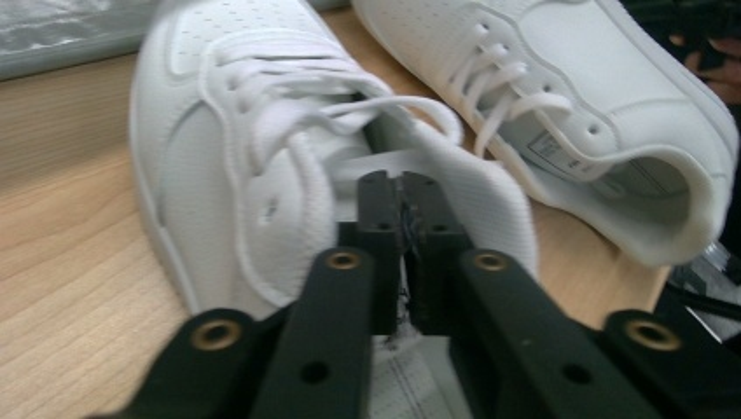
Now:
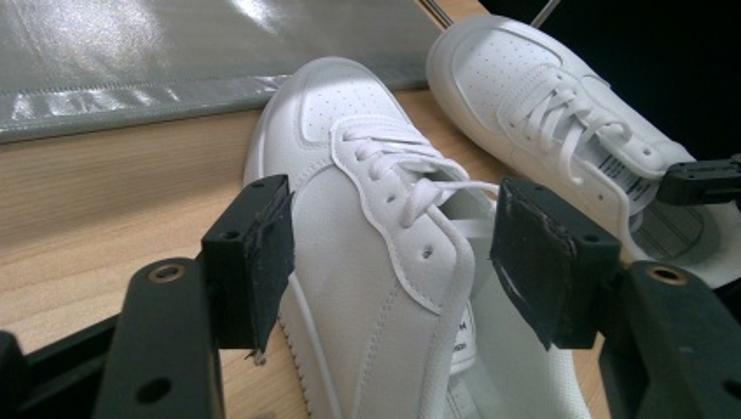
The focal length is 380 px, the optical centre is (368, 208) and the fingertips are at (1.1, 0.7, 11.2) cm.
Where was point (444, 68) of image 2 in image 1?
out of view
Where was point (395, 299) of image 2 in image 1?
[242, 288]
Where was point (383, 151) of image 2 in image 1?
[265, 71]
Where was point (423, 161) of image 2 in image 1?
[327, 78]
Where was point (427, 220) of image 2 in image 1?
[283, 160]
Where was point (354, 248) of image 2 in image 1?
[219, 209]
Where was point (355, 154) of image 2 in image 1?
[227, 81]
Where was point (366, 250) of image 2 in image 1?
[226, 212]
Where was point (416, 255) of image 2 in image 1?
[259, 218]
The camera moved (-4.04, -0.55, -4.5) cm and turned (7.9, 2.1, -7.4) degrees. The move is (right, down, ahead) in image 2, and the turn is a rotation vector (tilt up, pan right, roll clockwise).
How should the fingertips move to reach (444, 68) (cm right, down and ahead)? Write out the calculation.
Match in image 1: out of view, so can't triangulate
Depth ≈ 30.5 cm
Right of the camera = (x − centre x) × depth ÷ focal length = (444 − 368) × 30.5 ÷ 380 = 6.1 cm
Down from the camera = (y − centre y) × depth ÷ focal length = (68 − 208) × 30.5 ÷ 380 = -11.2 cm
Offset = (right, down, depth) − fingertips = (6.1, -11.2, 30.5) − (1.1, 0.7, 11.2) = (5.0, -11.9, 19.3) cm
Between the fingers? no
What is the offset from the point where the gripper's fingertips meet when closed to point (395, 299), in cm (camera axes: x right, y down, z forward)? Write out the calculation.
Match in image 1: (242, 288)
Lens distortion: small
Corrected for the turn = (242, 288) rotated by (-7.9, -2.1, 7.4) degrees = (208, 327)
Disparity in x = 208 − 395 = -187 px
Pixels from centre = 208 − 368 = -160 px
Depth = (focal length × move right − pixels from centre × move ahead) ÷ disparity = (380 × (-4.04) − (-160) × (-4.5)) ÷ (-187) = (-1535.2 − 720) ÷ (-187) = -2255.2 ÷ (-187) = 12.1 cm
Right of the camera = (x − centre x) × depth ÷ focal length = (395 − 368) × 12.1 ÷ 380 = 0.9 cm
Down from the camera = (y − centre y) × depth ÷ focal length = (299 − 208) × 12.1 ÷ 380 = 2.9 cm
Offset = (right, down, depth) − fingertips = (0.9, 2.9, 12.1) − (1.1, 0.7, 11.2) = (-0.2, 2.2, 0.9) cm
Between the fingers? no
